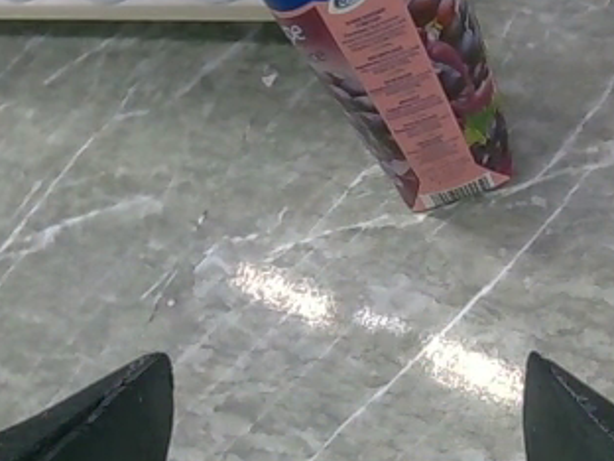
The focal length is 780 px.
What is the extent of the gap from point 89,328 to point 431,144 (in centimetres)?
26.4

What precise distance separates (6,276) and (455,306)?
0.324 m

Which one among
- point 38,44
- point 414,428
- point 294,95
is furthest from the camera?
point 38,44

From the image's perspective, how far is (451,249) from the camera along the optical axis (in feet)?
1.398

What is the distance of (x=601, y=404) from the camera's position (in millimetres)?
108

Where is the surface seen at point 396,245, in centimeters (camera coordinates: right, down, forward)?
(5.2, 0.9, 44.0)

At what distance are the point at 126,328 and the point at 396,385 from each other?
0.185m

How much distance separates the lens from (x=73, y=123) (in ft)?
1.923

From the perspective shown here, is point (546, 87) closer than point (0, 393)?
Yes

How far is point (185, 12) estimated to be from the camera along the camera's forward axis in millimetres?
496

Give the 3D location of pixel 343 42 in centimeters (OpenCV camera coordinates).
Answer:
(1.5, -7.2, 30.3)

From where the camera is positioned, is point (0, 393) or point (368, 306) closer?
point (368, 306)

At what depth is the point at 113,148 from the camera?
56.0 centimetres

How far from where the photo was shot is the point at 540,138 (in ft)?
1.406

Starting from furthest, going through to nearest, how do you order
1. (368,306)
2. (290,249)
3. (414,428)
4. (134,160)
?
(134,160) > (290,249) > (368,306) > (414,428)

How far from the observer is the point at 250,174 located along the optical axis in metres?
0.503

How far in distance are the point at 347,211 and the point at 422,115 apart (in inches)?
4.82

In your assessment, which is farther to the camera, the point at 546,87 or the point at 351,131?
the point at 351,131

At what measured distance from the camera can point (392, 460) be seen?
1.298ft

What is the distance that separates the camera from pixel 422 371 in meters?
0.407

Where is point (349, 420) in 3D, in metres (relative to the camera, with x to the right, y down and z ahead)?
(0.023, 0.103, 0.414)

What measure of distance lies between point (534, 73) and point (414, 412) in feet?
0.675

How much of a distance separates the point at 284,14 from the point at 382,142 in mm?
97
